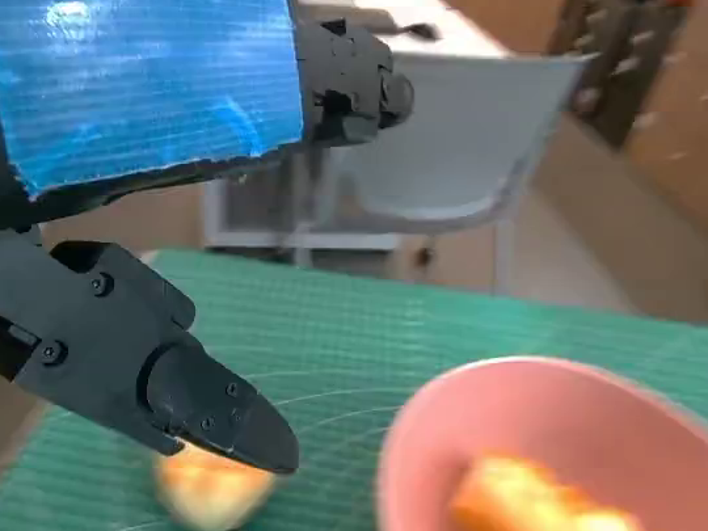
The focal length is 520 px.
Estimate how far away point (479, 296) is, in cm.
50.8
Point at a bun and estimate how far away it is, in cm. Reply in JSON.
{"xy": [211, 493], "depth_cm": 27.9}
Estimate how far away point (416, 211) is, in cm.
115.8
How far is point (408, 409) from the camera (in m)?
0.264
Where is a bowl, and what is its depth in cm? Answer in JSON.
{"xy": [480, 428], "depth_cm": 30.2}
